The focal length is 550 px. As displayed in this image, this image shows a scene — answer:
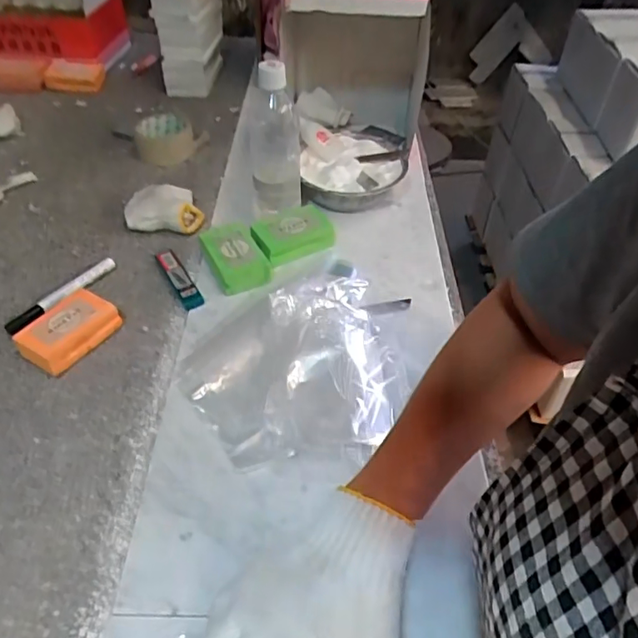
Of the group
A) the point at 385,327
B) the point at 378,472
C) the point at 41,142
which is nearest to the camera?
the point at 378,472

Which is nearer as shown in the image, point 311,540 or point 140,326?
point 311,540

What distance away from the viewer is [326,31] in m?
0.775

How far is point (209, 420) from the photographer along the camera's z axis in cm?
52.7

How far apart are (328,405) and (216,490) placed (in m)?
0.123

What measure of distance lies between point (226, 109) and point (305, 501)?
806 mm

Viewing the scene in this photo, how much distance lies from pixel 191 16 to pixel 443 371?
0.923 m

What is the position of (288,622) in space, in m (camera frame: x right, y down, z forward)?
(-0.017, 0.173, 0.314)

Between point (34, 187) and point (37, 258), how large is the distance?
17.8cm

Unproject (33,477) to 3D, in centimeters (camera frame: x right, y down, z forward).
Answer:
(-25.9, 14.4, 50.1)

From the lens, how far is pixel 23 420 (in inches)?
21.76

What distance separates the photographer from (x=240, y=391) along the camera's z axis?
0.546 m

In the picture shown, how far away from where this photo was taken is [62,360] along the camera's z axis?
0.586m

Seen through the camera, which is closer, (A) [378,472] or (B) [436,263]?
(A) [378,472]

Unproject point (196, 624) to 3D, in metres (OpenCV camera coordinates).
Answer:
(-0.090, 0.226, 0.409)

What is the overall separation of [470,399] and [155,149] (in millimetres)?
712

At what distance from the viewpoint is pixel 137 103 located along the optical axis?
1068mm

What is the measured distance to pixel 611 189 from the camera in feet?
0.892

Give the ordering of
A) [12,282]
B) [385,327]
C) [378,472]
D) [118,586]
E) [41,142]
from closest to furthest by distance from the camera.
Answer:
1. [378,472]
2. [118,586]
3. [385,327]
4. [12,282]
5. [41,142]

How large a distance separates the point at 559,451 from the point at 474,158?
8.367 ft

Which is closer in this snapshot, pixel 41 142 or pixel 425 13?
pixel 425 13

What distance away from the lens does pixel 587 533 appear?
19.9 cm

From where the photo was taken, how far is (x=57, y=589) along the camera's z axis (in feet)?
1.440
